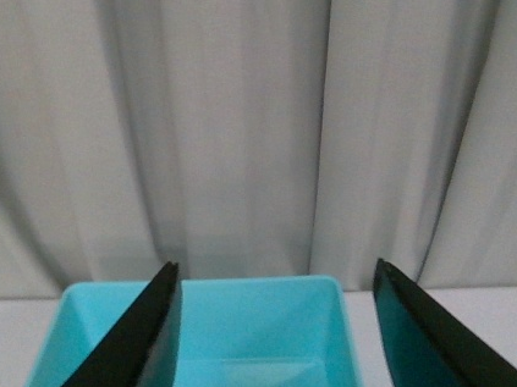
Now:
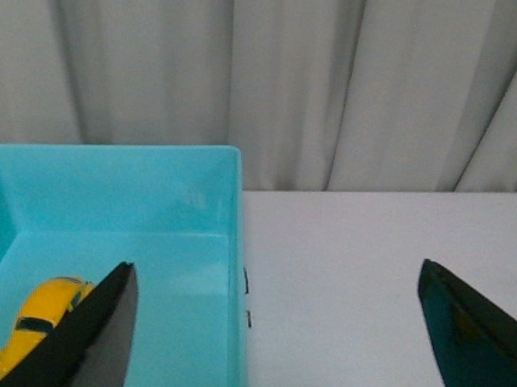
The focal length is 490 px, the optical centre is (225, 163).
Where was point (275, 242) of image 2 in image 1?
[373, 362]
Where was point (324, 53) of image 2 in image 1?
[425, 163]
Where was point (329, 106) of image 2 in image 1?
[426, 212]
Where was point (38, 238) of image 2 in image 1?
hidden
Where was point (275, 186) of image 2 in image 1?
[361, 285]
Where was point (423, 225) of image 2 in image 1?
out of view
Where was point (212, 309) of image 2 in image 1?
out of view
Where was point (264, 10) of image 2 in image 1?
[361, 128]
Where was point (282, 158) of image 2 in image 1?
[371, 260]
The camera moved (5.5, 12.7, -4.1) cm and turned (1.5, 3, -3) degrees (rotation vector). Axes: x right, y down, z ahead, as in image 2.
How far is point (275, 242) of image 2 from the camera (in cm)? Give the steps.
Same point in image 1: (373, 362)
Lens distortion: small
With the camera's turn undone = (373, 362) rotated by (-1.5, -3, 3) degrees = (336, 381)
Shift in y = 381 - 242 = 139 px
Pixels from centre = 381 - 163 = 218 px
Depth = (focal length · move down - pixels from centre · move ahead) / shift = (490 · 12.7 - 218 · (-4.1)) / 139 = (6223 - (-893.8)) / 139 = 7116.8 / 139 = 51.2 cm
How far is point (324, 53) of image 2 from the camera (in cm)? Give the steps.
Same point in image 1: (425, 163)
Lens distortion: small
With the camera's turn undone = (425, 163) rotated by (-1.5, -3, 3) degrees = (395, 185)
Shift in y = 185 - 53 = 132 px
Pixels from centre = 185 - 163 = 22 px
Depth = (focal length · move down - pixels from centre · move ahead) / shift = (490 · 12.7 - 22 · (-4.1)) / 132 = (6223 - (-90.2)) / 132 = 6313.2 / 132 = 47.8 cm
